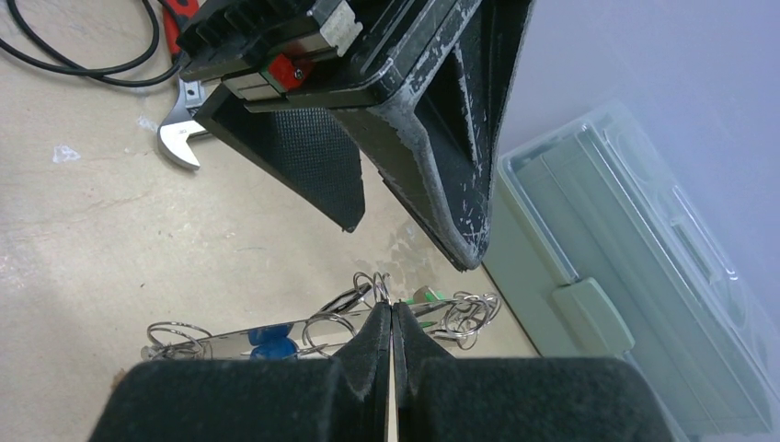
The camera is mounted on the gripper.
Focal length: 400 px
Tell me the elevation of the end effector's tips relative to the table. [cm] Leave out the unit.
23.2
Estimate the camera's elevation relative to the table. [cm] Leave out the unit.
35.0
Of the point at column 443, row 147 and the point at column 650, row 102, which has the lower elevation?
point at column 650, row 102
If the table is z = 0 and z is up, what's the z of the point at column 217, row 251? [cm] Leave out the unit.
0.0
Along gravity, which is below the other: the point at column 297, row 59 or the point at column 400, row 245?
point at column 400, row 245
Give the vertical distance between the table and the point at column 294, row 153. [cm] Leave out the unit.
22.6
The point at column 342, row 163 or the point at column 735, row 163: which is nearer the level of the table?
point at column 342, row 163
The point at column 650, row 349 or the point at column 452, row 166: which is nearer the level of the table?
point at column 650, row 349
